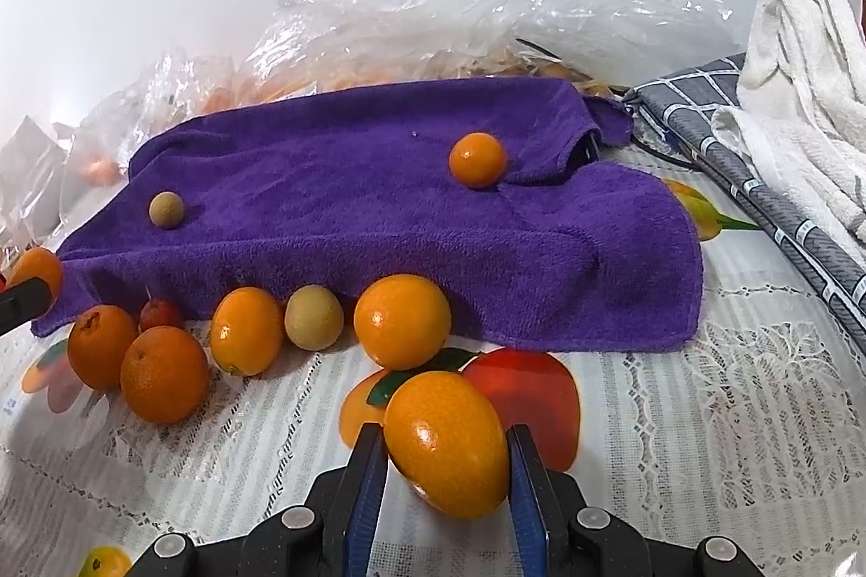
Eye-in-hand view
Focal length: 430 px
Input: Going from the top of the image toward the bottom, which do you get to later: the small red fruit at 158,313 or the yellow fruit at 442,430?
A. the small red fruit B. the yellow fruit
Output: B.
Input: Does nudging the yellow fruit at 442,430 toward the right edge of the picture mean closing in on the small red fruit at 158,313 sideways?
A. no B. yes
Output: A.
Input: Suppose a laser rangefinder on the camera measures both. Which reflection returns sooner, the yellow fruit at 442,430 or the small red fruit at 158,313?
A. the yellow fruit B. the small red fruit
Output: A.
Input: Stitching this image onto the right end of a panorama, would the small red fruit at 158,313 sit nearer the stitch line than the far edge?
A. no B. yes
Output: B.
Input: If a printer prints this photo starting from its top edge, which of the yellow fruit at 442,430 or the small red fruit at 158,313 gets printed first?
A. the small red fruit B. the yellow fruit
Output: A.
